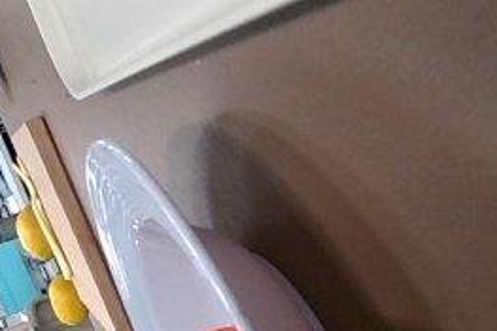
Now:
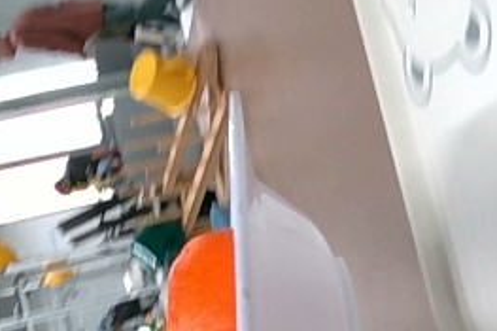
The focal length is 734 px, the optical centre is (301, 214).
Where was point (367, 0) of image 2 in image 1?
out of view
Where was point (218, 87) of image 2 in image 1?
out of view
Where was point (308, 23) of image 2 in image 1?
out of view
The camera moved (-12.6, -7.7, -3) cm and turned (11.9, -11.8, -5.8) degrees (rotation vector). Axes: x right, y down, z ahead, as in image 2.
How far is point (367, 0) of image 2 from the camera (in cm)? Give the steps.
In image 1: out of view, so can't triangulate
Depth: about 44.2 cm
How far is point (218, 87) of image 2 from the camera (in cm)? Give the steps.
In image 1: out of view, so can't triangulate
Depth: about 104.5 cm
